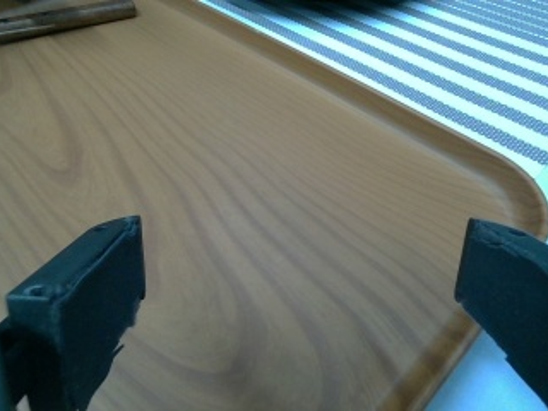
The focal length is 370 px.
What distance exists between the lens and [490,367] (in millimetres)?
123

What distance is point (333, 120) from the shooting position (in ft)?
0.648

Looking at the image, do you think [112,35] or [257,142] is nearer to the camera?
[257,142]

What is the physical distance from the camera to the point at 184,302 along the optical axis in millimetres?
135

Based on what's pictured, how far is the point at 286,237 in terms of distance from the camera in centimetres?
15.2

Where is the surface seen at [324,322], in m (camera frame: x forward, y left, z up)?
(0.130, -0.017, -0.041)

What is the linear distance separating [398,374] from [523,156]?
0.133 meters

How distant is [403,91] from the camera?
0.221 m

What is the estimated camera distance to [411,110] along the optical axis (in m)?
0.188

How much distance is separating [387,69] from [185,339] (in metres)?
0.199

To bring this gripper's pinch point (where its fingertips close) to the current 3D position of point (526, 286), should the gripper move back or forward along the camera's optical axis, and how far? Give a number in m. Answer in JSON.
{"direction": "back", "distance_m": 0.039}

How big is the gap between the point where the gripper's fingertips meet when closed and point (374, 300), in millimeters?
47

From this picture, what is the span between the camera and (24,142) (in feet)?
0.628

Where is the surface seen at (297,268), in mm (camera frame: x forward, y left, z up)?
(143, -9, -24)

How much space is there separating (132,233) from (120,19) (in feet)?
0.853

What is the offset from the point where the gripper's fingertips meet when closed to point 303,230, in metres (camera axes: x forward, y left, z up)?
(0.042, -0.007, -0.004)

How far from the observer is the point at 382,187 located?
0.168 m

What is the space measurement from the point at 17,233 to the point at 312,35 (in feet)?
0.716

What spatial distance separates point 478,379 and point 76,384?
0.119 m

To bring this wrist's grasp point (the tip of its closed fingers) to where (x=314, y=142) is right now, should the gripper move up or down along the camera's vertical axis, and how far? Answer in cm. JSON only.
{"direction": "up", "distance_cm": 3.8}

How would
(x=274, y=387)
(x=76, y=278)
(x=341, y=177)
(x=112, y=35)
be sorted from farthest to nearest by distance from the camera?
(x=112, y=35), (x=341, y=177), (x=274, y=387), (x=76, y=278)

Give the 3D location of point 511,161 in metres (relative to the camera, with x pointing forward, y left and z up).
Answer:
(0.165, -0.104, 0.019)

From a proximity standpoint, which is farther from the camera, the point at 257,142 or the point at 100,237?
the point at 257,142

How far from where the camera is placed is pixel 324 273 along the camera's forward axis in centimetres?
14.2

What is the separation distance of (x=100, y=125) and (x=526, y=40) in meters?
0.282

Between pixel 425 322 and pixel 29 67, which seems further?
pixel 29 67

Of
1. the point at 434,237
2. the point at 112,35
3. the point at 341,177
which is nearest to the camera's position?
the point at 434,237
